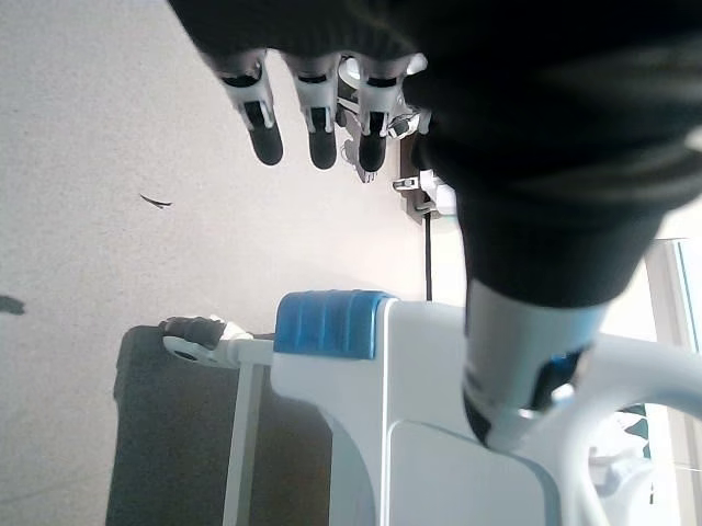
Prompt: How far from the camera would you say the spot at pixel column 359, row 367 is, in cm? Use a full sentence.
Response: The camera sees the spot at pixel column 359, row 367 at a depth of 30.3 centimeters.

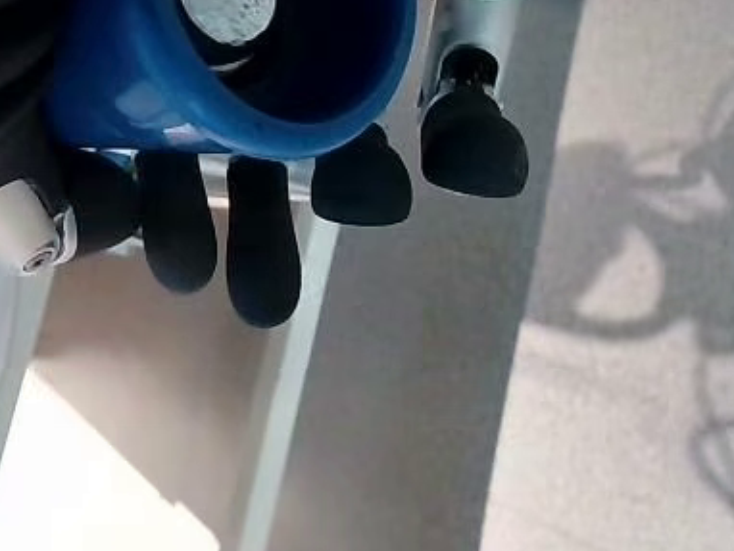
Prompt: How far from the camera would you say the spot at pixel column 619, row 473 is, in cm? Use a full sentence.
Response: The camera sees the spot at pixel column 619, row 473 at a depth of 53.4 centimeters.

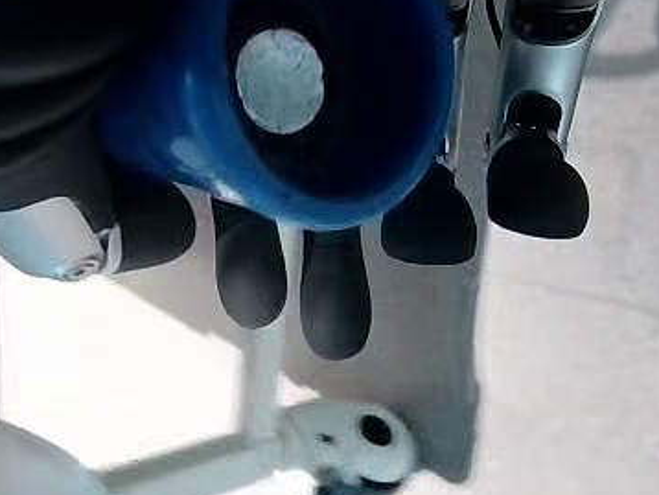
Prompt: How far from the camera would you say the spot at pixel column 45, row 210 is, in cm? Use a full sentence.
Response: The camera sees the spot at pixel column 45, row 210 at a depth of 8.5 centimeters.

